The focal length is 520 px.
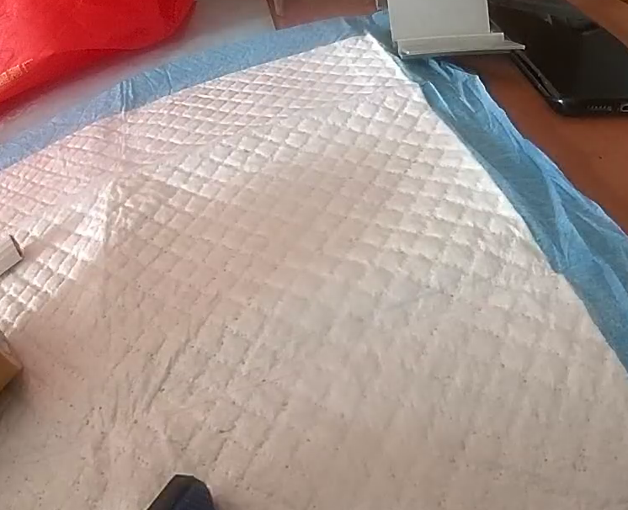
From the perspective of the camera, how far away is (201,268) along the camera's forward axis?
0.551 feet

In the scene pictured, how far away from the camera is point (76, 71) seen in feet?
1.086

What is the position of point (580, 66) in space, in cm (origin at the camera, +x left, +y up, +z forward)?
(-12.1, 9.5, 21.4)

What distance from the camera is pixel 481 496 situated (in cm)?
10.0

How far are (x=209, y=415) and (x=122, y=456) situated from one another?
0.027 metres

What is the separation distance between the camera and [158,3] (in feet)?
1.003

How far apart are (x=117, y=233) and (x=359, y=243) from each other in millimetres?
95

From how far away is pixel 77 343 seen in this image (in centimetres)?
15.6

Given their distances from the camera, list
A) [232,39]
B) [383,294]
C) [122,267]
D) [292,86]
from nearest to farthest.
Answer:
[383,294], [122,267], [292,86], [232,39]

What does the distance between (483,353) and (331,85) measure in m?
0.160

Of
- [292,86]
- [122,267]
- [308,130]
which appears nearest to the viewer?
[122,267]

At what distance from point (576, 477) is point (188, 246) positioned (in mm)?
140

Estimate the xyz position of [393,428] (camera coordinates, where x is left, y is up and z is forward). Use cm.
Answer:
(-1.8, -4.1, 11.6)

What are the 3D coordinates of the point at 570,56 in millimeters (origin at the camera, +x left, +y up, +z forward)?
(-120, 103, 221)

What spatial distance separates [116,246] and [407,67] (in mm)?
152

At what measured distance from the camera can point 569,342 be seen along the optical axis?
121 millimetres

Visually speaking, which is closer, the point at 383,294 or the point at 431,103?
the point at 383,294

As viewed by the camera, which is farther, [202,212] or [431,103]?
[431,103]

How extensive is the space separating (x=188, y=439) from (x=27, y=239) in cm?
13.7

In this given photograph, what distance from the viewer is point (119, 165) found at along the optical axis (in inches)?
8.95

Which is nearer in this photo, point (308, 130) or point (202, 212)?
point (202, 212)

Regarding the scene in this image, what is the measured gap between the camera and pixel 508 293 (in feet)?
0.447

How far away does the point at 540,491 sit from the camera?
9.7 centimetres
